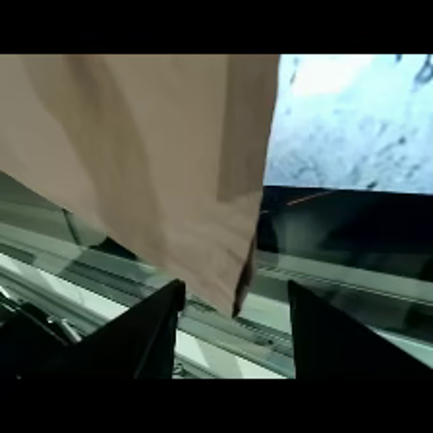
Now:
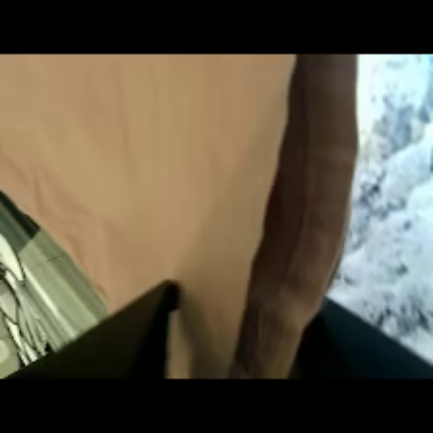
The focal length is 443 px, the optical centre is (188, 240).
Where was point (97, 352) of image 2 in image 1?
on the gripper
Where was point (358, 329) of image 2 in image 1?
on the gripper
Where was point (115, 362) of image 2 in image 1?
on the gripper
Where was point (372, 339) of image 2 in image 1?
on the gripper
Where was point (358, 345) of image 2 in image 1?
on the gripper
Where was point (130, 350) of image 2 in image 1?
on the gripper
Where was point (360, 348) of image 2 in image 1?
on the gripper
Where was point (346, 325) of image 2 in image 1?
on the gripper
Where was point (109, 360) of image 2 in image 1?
on the gripper
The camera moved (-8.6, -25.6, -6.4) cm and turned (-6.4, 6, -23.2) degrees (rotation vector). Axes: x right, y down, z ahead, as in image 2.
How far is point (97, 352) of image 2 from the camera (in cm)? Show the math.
Match in image 1: it moves with the camera, so can't triangulate
Estimated depth ~ 10.7 cm
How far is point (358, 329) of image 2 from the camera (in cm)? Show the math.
Match in image 1: it moves with the camera, so can't triangulate
Estimated depth ~ 12.0 cm
